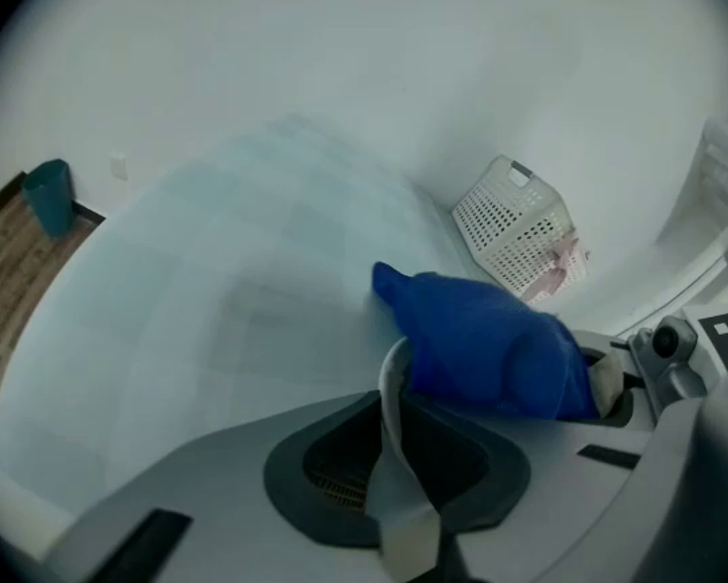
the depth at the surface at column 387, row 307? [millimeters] 169mm
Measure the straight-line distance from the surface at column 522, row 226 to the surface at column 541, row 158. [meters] 0.284m
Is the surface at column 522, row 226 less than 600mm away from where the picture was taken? Yes
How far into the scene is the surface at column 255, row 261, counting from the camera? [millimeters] 127mm
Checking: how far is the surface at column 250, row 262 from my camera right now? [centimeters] 12.4cm
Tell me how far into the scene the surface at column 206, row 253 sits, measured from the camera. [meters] 0.109m
